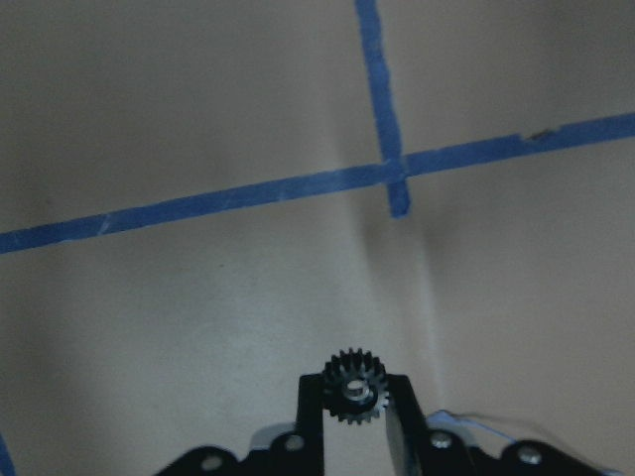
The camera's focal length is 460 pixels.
- additional distance the surface at <217, 291> beyond the surface at <575, 84>: 3.4 cm
- distance camera to the surface at <33, 122>: 21.4 cm
- camera-to-surface at <593, 70> distance: 19.0 cm
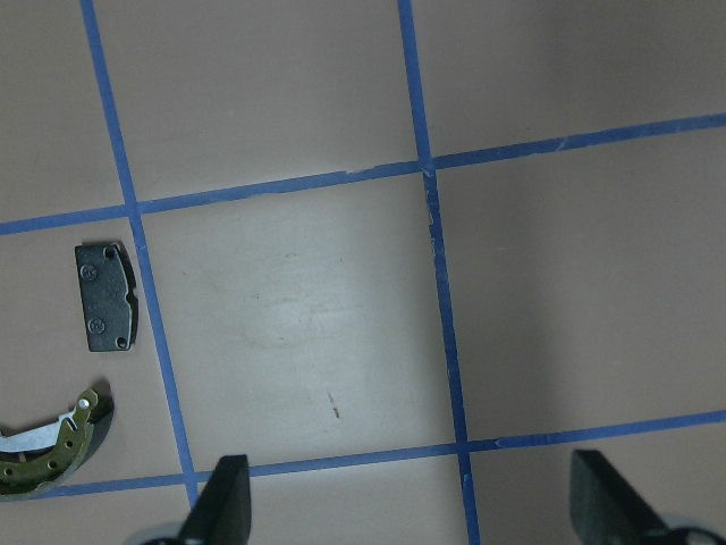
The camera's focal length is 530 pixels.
- additional distance the surface at <39, 239> beyond the surface at <583, 495>: 30.0 cm
- distance camera to the surface at <49, 25>: 40.7 cm
- camera-to-surface at <142, 259> distance: 43.6 cm
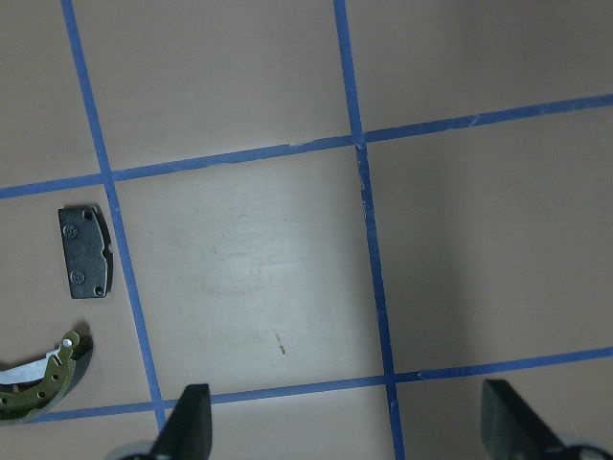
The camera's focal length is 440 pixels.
- distance camera to the surface at <339, 165>: 41.1 cm
- camera-to-surface at <13, 281> distance: 44.6 cm
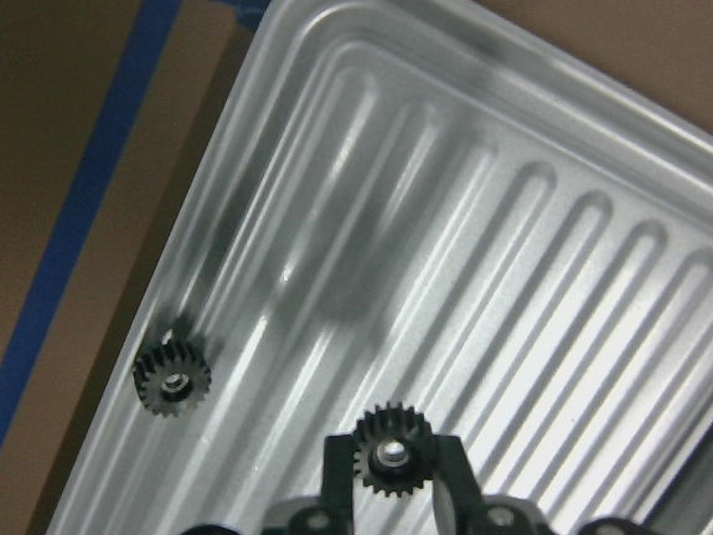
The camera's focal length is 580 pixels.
- distance camera to the surface at <496, 220>: 17.8 cm
- camera-to-surface at <283, 432> distance: 19.4 cm
